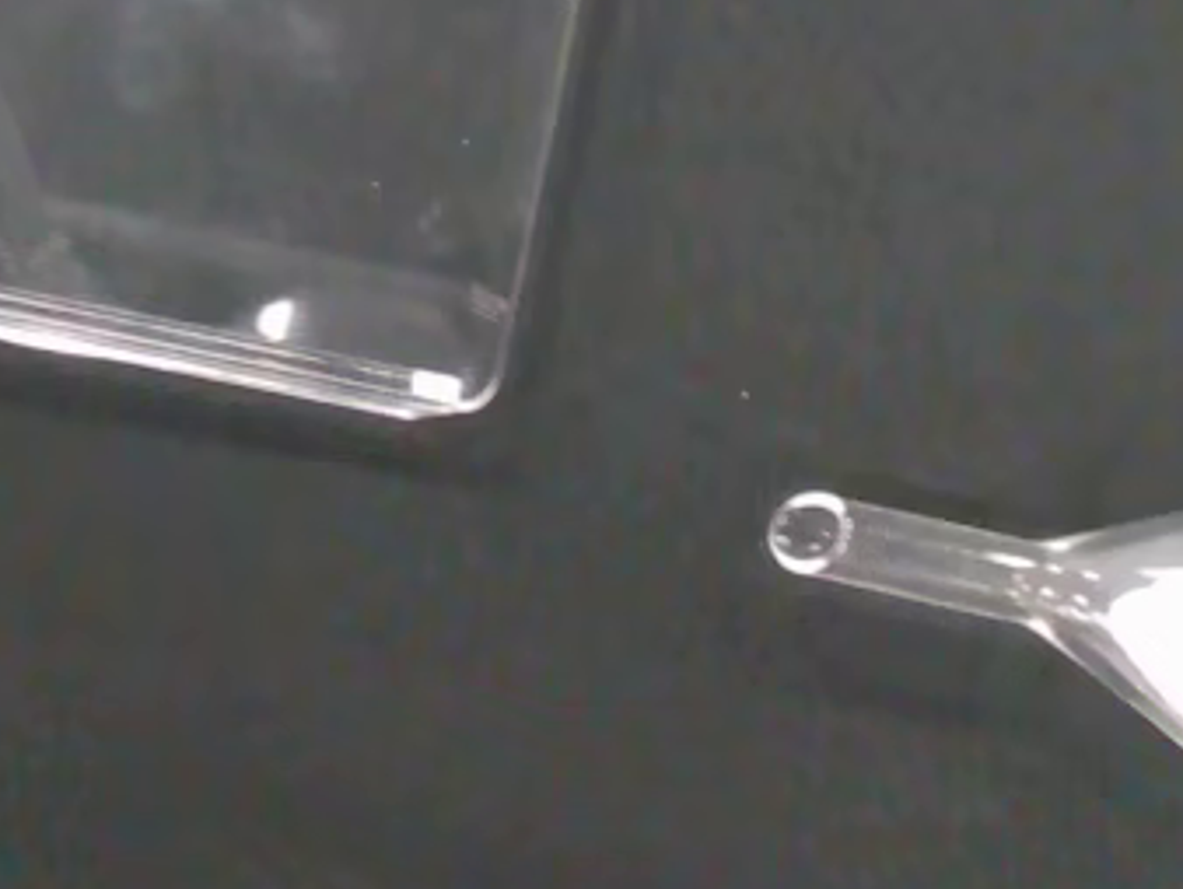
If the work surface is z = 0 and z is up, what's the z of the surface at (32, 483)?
0.0 cm

